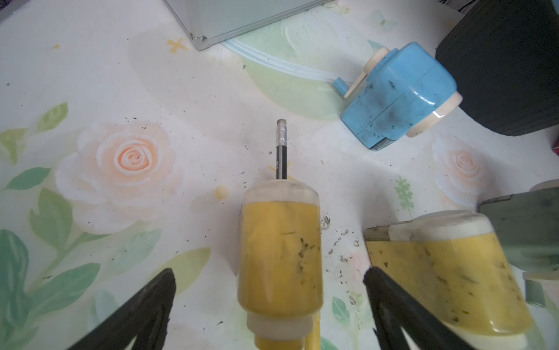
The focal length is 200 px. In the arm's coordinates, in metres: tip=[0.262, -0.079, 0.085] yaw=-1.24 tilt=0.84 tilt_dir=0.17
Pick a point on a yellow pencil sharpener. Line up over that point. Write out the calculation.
Yellow pencil sharpener: pixel (279, 257)
Spot straight below the gripper: (273, 280)
Error right in the picture ≈ 0.002 m
Error up in the picture ≈ 0.010 m
Picture right, in the arm's axes = (cos(yaw), sin(yaw)) = (cos(-1.24), sin(-1.24)) = (0.325, -0.946)
Picture up, in the arm's axes = (-sin(yaw), cos(yaw)) = (0.946, 0.325)
Move = error right × picture right + error up × picture up = 0.002 × (0.325, -0.946) + 0.010 × (0.946, 0.325) = (0.010, 0.001) m
Target = tip + move = (0.262, -0.079) + (0.010, 0.001) = (0.272, -0.078) m
Length of the move = √(0.010² + 0.001²) = 0.010 m
Lined up to begin with (within 0.02 m)? 0.010 < 0.02, so yes
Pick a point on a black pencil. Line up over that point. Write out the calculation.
Black pencil: pixel (281, 151)
Spot straight below the gripper: (273, 280)
Error right in the picture ≈ 0.009 m
Error up in the picture ≈ 0.072 m
Picture right, in the arm's axes = (cos(yaw), sin(yaw)) = (cos(-1.24), sin(-1.24)) = (0.325, -0.946)
Picture up, in the arm's axes = (-sin(yaw), cos(yaw)) = (0.946, 0.325)
Move = error right × picture right + error up × picture up = 0.009 × (0.325, -0.946) + 0.072 × (0.946, 0.325) = (0.071, 0.015) m
Target = tip + move = (0.262, -0.079) + (0.071, 0.015) = (0.333, -0.064) m
Length of the move = √(0.071² + 0.015²) = 0.073 m
Lined up to begin with (within 0.02 m)? 0.073 ≥ 0.02, so no
